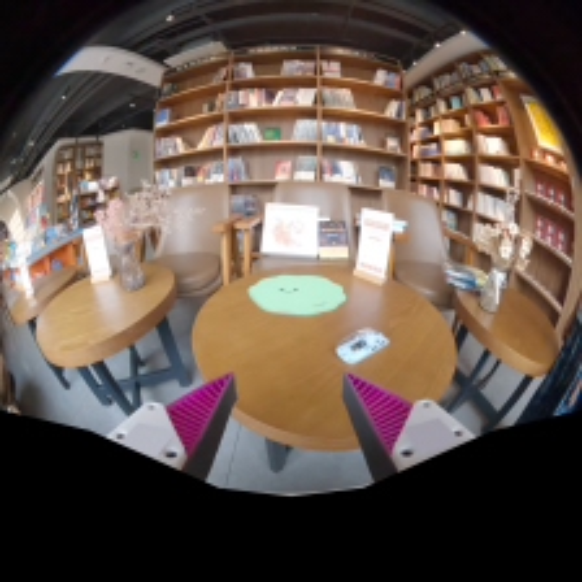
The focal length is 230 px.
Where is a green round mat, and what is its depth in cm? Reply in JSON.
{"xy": [297, 294], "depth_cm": 59.7}
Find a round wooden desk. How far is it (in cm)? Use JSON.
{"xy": [261, 365], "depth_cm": 37.2}
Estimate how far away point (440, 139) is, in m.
2.189
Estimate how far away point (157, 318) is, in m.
0.514
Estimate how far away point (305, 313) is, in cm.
52.0
